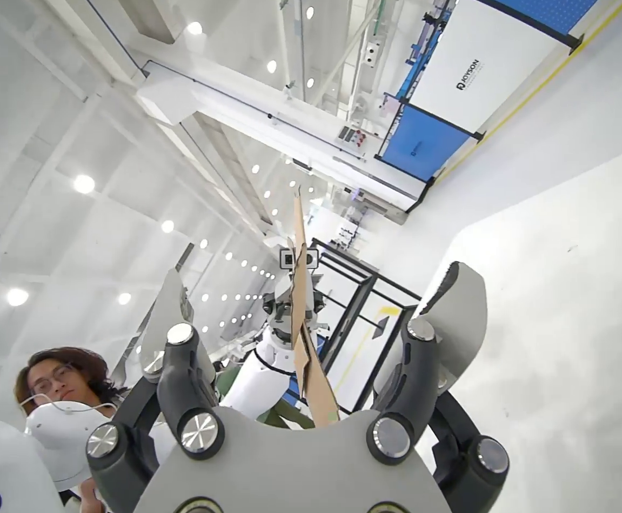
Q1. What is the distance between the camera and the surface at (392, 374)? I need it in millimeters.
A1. 81 mm

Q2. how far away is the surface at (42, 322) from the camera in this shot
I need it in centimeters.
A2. 273.7 cm

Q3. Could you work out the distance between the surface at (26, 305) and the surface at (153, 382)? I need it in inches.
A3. 152.7 in

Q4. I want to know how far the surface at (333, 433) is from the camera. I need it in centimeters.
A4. 5.9 cm

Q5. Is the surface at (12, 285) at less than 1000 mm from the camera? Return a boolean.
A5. false

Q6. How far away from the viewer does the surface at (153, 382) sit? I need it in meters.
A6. 0.081 m

